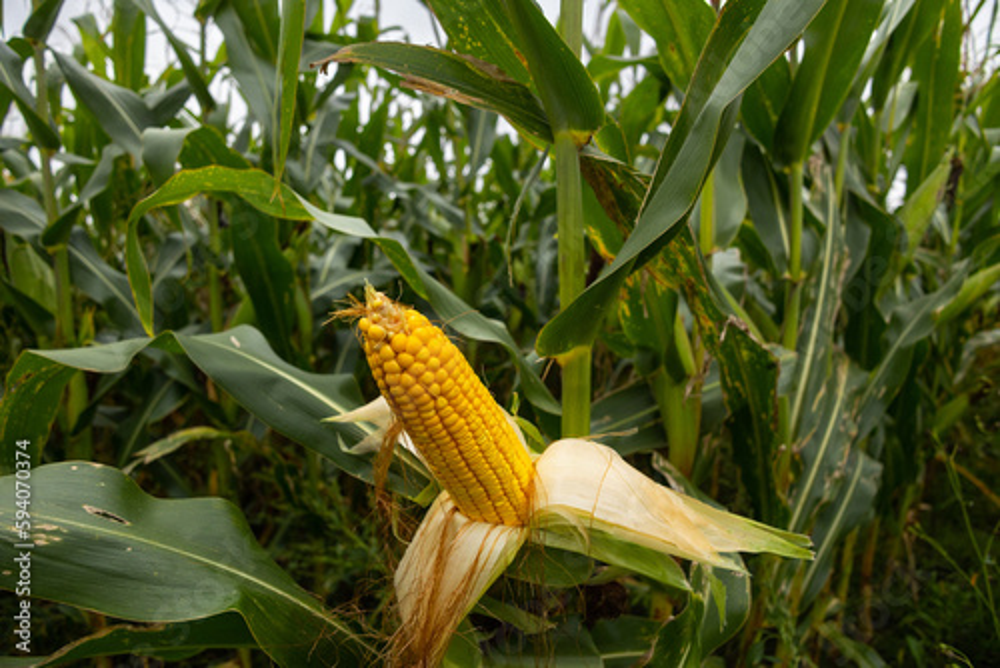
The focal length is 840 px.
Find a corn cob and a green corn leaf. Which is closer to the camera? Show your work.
Corn cob: pixel (447, 413), depth: about 52.2 cm
Green corn leaf: pixel (335, 223), depth: about 67.3 cm
Depths: 52.2 < 67.3
Answer: corn cob
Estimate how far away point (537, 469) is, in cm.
58.3
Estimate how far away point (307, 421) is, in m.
0.701
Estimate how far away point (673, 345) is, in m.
0.786
